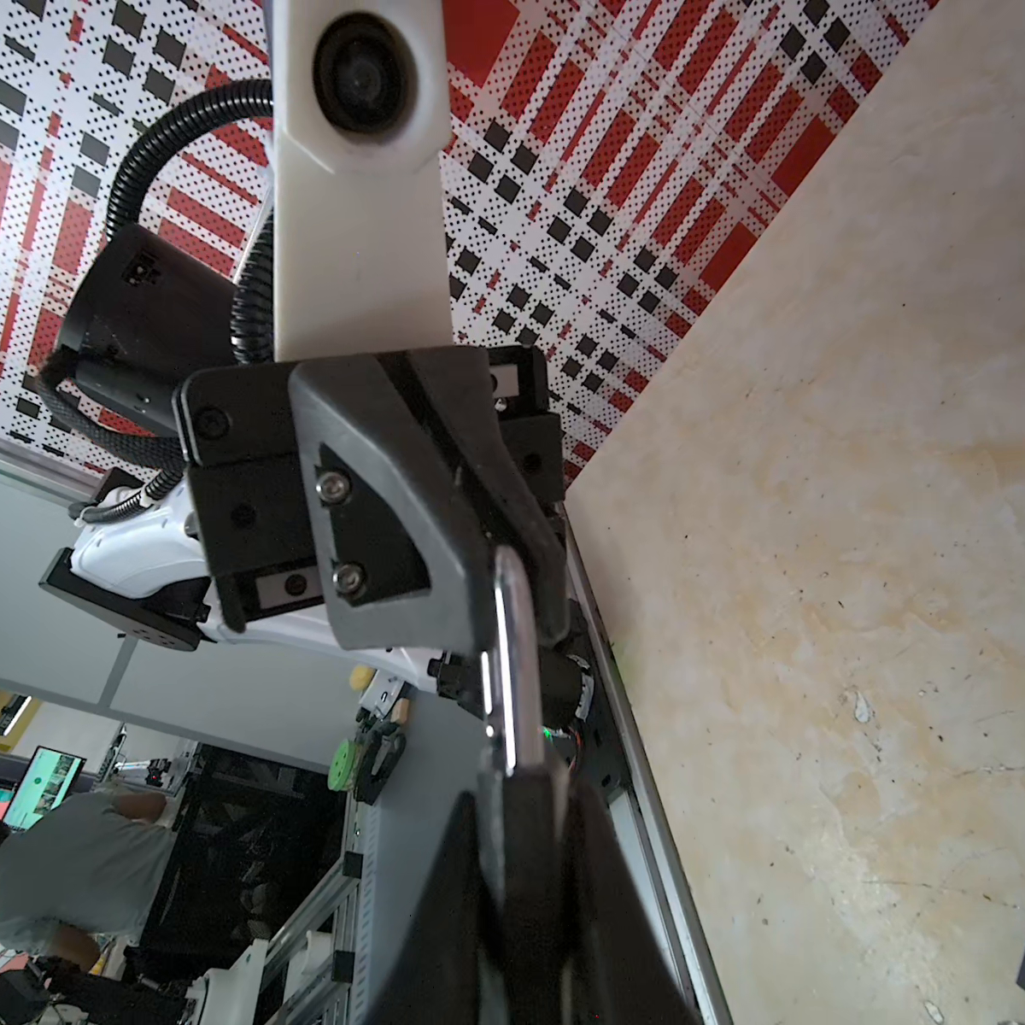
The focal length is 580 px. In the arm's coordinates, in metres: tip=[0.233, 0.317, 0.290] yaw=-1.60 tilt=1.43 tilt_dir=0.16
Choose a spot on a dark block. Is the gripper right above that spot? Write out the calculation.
Dark block: pixel (534, 782)
Going straight down, the gripper lands: right of the picture
Gap right in the picture ≈ 0.024 m, ignoring height (the point only appears left of the landing spot because of the viewpoint)
Gap up in the picture ≈ -0.006 m
Picture right, in the arm's axes = (cos(yaw), sin(yaw)) = (cos(-1.60), sin(-1.60)) = (-0.029, -1.000)
Picture up, in the arm's axes = (-sin(yaw), cos(yaw)) = (1.000, -0.029)
Move = gap right × picture right + gap up × picture up = 0.024 × (-0.029, -1.000) + (-0.006) × (1.000, -0.029) = (-0.007, -0.024) m
Target = tip + move = (0.233, 0.317) + (-0.007, -0.024) = (0.226, 0.293) m
Length of the move = √((-0.007)² + (-0.024)²) = 0.025 m
Lined up (within 0.02 m)? 0.025 ≥ 0.02, so no
